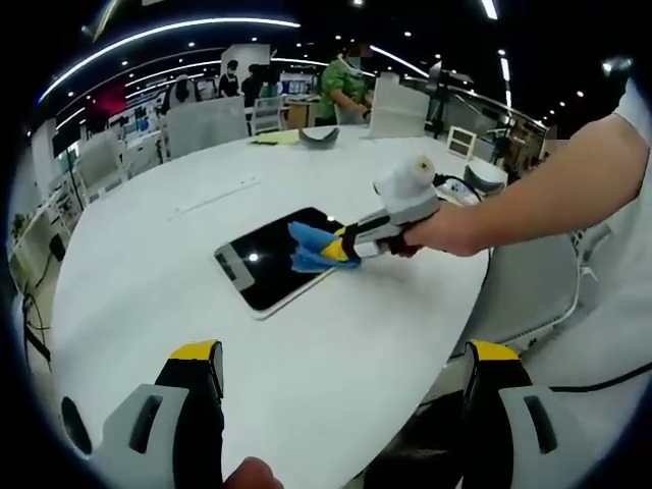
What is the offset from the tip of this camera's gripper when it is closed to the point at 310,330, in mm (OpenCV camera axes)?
(-33, 51, 134)

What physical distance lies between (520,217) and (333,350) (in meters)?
0.262

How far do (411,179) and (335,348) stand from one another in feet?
0.703

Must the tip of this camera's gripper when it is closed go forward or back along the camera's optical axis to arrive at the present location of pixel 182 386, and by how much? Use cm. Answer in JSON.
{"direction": "back", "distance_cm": 6.8}

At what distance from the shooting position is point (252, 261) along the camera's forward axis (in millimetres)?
327

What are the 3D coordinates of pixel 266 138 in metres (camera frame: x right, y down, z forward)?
(-0.362, -0.564, 0.944)

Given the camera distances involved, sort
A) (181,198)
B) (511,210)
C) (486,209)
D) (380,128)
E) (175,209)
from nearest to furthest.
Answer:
(511,210) → (486,209) → (175,209) → (181,198) → (380,128)

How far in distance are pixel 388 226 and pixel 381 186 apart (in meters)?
0.053

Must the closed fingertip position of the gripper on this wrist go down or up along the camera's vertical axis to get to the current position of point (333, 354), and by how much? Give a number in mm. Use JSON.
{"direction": "down", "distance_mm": 74}

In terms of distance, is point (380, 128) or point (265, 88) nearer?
point (380, 128)

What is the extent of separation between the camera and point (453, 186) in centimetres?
60.7

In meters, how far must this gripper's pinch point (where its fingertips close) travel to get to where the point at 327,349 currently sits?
0.136

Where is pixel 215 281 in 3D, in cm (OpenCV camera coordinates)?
(-19.0, 4.9, 29.4)

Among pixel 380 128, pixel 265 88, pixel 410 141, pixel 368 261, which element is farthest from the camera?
pixel 265 88

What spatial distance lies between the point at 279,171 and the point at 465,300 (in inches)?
23.36

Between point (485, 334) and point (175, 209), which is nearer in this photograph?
point (485, 334)

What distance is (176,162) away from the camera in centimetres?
70.3

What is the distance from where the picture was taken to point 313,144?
80.9 cm

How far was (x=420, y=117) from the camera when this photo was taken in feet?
4.322

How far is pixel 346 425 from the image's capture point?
173 mm

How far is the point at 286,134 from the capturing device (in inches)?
39.68

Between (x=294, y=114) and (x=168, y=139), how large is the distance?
12.787 ft

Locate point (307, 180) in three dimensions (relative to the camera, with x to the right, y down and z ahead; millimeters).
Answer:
(-87, -192, 578)

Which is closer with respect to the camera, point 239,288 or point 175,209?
point 239,288

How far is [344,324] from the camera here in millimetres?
270

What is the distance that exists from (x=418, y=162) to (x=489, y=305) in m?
0.286

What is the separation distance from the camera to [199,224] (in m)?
0.393
